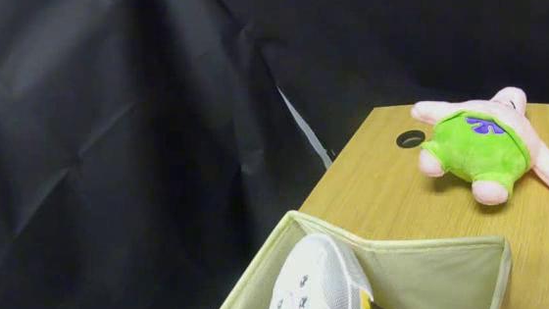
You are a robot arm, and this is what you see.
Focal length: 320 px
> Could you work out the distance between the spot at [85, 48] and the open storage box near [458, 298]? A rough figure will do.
Roughly 0.97 metres.
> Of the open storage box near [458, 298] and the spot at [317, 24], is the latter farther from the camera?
Yes.
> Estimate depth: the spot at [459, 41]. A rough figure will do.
Roughly 0.65 metres.
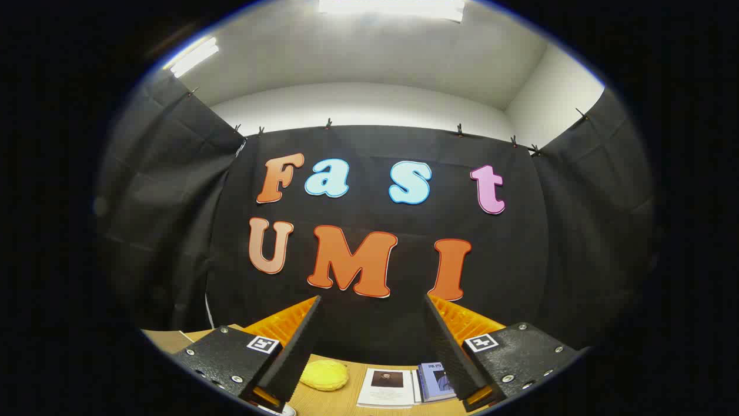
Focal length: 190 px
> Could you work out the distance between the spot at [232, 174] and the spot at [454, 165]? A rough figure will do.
Roughly 1.52 metres.
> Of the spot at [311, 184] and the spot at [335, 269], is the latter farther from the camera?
No.
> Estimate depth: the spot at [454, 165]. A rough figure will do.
Roughly 1.02 metres.
